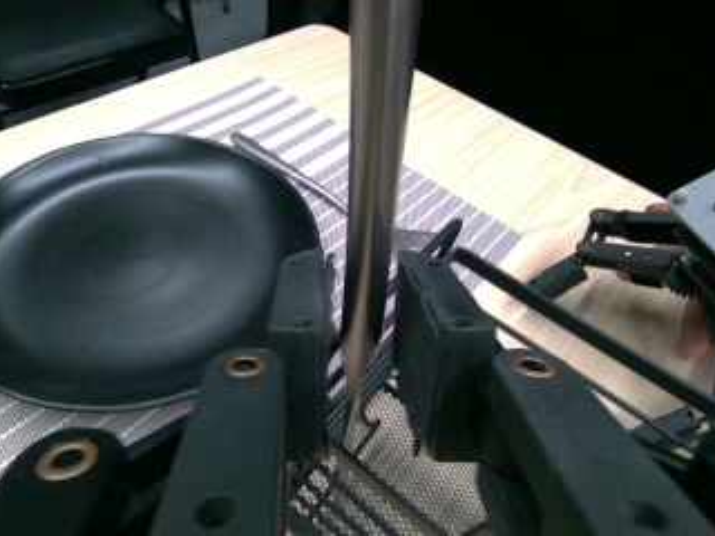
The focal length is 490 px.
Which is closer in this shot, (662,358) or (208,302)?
(208,302)

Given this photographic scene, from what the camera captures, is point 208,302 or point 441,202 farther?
point 441,202

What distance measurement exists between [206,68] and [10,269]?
0.28 m

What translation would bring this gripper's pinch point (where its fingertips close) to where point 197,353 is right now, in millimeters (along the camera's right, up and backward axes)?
(-85, -38, -135)

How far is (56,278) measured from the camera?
0.27m

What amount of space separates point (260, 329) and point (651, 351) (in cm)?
24.3

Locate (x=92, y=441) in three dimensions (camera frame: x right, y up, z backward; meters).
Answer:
(-0.032, -0.021, -0.057)

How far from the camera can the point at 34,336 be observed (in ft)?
0.79

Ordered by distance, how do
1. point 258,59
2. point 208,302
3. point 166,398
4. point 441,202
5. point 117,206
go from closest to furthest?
point 166,398, point 208,302, point 117,206, point 441,202, point 258,59

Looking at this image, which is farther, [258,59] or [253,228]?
[258,59]

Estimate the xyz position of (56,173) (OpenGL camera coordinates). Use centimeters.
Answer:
(-19.7, 6.2, -30.3)

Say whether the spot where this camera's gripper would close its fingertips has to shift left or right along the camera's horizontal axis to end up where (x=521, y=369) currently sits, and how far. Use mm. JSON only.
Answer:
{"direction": "right", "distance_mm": 22}

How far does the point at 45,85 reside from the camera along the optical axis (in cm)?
80.2

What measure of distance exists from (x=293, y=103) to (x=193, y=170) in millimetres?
143

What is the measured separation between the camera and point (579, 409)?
6.3 centimetres

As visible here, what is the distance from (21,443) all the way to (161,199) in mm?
166

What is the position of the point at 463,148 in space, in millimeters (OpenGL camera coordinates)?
(91, 104, -430)

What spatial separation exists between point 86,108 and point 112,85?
1.14 meters

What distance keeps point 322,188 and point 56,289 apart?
186mm

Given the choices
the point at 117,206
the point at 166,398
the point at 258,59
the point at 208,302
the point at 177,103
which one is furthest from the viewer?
the point at 258,59

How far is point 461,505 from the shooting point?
0.761 feet

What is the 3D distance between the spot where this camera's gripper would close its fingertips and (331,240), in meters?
0.22

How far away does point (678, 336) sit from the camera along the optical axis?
327 millimetres

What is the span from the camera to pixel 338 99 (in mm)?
452

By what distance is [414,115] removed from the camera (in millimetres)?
454

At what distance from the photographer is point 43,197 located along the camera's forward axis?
0.966 ft

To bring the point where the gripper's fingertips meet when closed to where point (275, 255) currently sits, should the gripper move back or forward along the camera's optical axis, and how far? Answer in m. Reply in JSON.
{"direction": "forward", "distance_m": 0.186}
